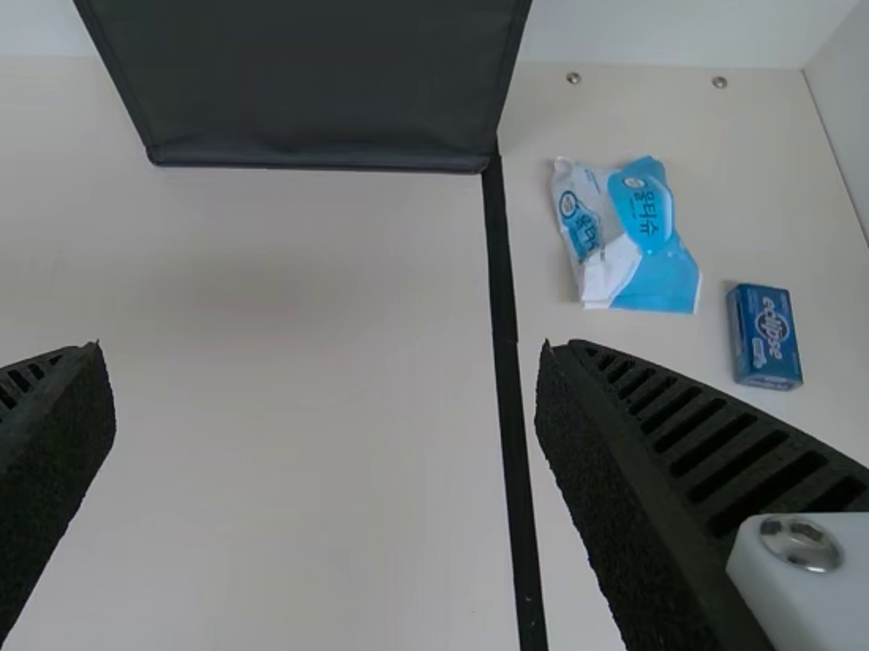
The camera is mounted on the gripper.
Input: If you were aiming the camera, would you swing it left or right to put the blue box at (x=763, y=327) dead centre?
A. right
B. left
Output: A
Input: Hauling the black strip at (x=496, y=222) over to the blue-white packet at (x=629, y=258), which side of the black strip is the leading side, left or right?
A. right
B. left
Output: A
Input: If only the right half of the picture were kept, would the blue-white packet at (x=629, y=258) be cropped out?
A. no
B. yes
Output: A
Input: If one sentence says the blue box at (x=763, y=327) is not left of centre and another says the blue box at (x=763, y=327) is not right of centre, which sentence is correct, the first or the second?
A. the second
B. the first
Output: B
